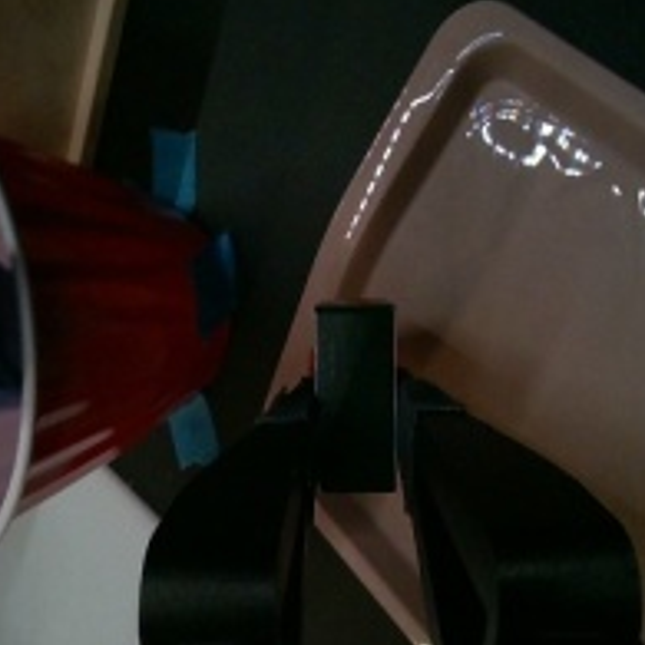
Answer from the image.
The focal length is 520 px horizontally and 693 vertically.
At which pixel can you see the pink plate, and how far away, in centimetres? (563, 279), 16.7cm
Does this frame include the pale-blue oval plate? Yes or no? No.
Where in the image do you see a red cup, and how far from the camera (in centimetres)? (84, 279), 13.8cm
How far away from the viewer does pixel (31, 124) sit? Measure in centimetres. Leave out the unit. 23.4
